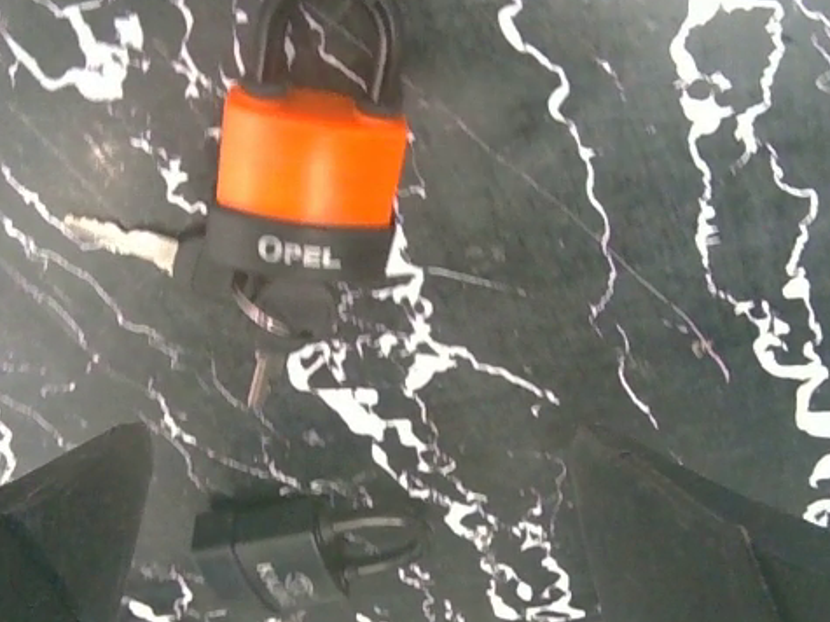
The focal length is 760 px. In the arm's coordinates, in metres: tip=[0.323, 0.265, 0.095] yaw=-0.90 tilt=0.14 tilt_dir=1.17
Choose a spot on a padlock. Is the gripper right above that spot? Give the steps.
Padlock: at (301, 222)
Going straight down, the gripper lands at: (351, 268)
Offset right in the image ≈ -0.012 m
Offset up in the image ≈ 0.014 m
Image right, in the arm's axes = (cos(yaw), sin(yaw)) = (cos(-0.90), sin(-0.90)) = (0.622, -0.783)
Image up, in the arm's axes = (-sin(yaw), cos(yaw)) = (0.783, 0.622)
Move = offset right × image right + offset up × image up = -0.012 × (0.622, -0.783) + 0.014 × (0.783, 0.622) = (0.003, 0.018) m
Goal = tip + move = (0.323, 0.265) + (0.003, 0.018) = (0.326, 0.283) m
Length of the move = √(0.003² + 0.018²) = 0.018 m
Lined up (within 0.02 m)? 0.018 < 0.02, so yes
